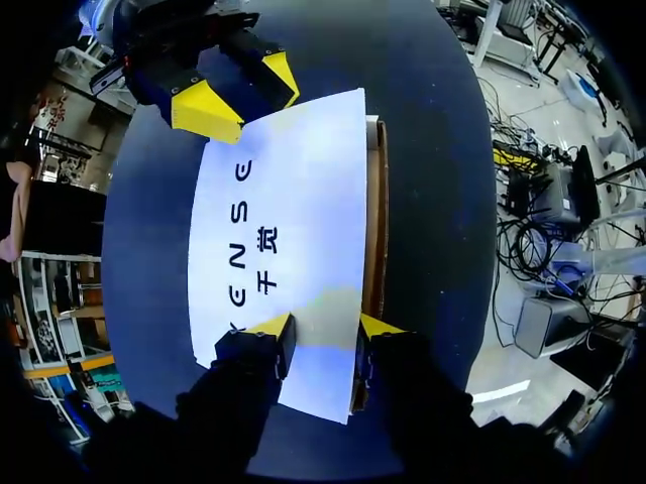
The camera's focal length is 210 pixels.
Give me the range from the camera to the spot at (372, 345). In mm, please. About 76 millimetres
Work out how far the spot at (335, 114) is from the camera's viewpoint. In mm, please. About 101 millimetres
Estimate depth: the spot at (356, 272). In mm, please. About 93 millimetres
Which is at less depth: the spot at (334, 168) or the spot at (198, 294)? The spot at (334, 168)
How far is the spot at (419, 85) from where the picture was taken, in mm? About 148 millimetres
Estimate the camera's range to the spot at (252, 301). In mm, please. About 114 millimetres
